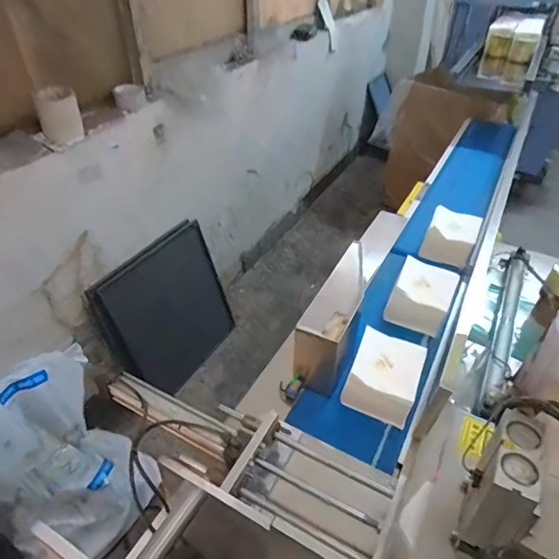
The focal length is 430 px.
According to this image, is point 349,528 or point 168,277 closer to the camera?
point 349,528

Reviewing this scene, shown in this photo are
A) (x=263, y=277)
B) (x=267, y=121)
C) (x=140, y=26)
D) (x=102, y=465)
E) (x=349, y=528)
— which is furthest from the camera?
(x=263, y=277)

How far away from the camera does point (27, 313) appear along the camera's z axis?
48.86 inches

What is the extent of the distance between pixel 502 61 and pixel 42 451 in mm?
2635

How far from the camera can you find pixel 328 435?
31.87 inches

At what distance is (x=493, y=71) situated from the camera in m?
2.305

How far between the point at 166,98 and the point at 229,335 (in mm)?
1010

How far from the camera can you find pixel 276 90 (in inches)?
75.18

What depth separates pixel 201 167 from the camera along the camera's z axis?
1.690 meters

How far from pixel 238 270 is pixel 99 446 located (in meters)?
1.130

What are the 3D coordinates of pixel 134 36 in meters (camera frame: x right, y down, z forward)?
(-0.480, -0.803, 1.427)

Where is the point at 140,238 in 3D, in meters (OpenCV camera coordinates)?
(-0.493, -0.144, 1.531)

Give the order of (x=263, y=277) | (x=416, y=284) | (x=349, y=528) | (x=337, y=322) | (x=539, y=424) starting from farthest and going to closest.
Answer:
(x=263, y=277)
(x=416, y=284)
(x=337, y=322)
(x=349, y=528)
(x=539, y=424)

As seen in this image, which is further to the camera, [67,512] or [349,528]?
[67,512]

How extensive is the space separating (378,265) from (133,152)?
32.77 inches

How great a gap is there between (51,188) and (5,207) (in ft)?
0.414

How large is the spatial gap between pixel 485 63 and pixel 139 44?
1.831 m

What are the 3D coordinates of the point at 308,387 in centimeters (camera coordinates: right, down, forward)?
(5.6, 20.9, 83.6)

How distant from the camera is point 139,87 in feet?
4.505

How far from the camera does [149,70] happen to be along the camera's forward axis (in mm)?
1455

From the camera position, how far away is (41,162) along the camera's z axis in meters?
1.068

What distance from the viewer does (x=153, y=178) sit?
1.480m

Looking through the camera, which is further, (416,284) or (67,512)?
(67,512)
